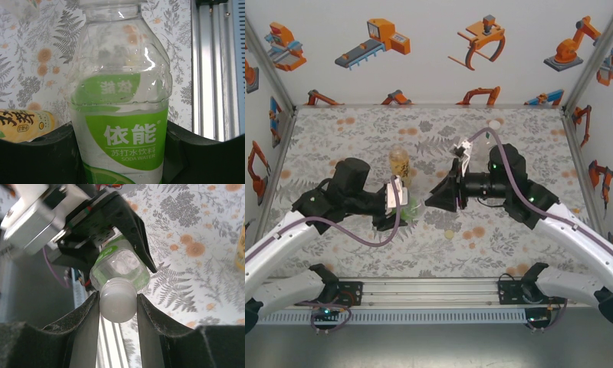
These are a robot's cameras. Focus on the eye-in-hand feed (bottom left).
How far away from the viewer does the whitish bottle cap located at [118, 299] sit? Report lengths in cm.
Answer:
Somewhere near 13.8 centimetres.
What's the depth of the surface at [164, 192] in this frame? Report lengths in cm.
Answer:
57.6 centimetres or so.
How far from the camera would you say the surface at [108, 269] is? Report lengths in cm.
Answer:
The camera is 17.7 centimetres from the surface at [108, 269].
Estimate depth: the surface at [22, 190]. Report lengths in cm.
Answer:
11.0 centimetres, roughly.
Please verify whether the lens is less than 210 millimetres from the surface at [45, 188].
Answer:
Yes
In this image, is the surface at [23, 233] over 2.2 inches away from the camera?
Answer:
Yes
